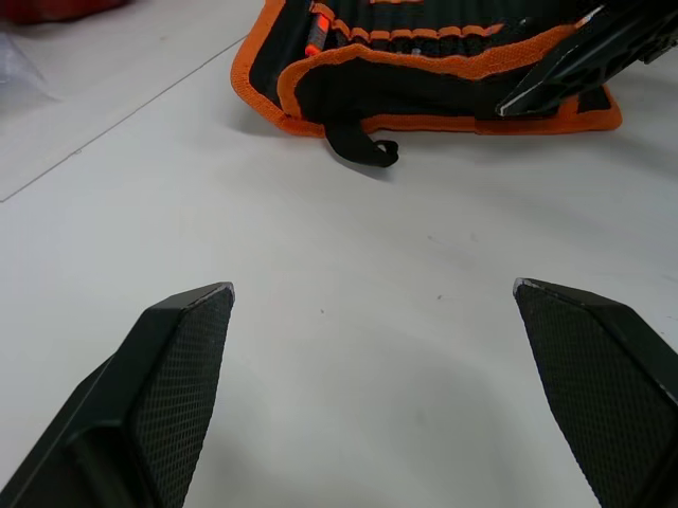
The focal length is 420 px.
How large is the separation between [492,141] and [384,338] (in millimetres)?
119

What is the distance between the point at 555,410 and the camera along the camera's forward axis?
8.4 cm

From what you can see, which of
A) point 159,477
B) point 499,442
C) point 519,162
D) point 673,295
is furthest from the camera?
point 519,162

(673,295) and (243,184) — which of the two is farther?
(243,184)

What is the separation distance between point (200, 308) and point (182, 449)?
0.025 metres

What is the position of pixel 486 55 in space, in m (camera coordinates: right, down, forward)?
(0.066, -0.088, 0.186)

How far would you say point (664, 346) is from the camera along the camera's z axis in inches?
2.56

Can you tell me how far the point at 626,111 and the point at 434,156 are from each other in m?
0.098

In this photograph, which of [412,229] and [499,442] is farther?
[412,229]

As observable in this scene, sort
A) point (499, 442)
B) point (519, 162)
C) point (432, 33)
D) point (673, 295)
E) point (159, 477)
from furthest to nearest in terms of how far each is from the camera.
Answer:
1. point (432, 33)
2. point (519, 162)
3. point (673, 295)
4. point (499, 442)
5. point (159, 477)

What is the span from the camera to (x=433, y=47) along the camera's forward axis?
0.794 feet

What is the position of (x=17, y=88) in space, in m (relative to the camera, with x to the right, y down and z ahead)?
(-0.221, -0.113, 0.284)

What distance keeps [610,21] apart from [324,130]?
0.133m

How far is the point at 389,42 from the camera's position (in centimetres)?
24.9

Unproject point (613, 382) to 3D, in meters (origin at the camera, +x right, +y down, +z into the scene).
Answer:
(0.045, 0.021, 0.067)

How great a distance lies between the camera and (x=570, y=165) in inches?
7.34

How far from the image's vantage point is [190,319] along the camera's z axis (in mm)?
74

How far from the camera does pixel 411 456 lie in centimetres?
11.9

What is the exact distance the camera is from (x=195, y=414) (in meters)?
0.077

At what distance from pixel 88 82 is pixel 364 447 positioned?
0.315m

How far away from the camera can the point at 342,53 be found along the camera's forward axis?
19.3cm

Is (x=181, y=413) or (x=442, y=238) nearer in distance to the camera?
(x=181, y=413)

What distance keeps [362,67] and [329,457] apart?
0.167m
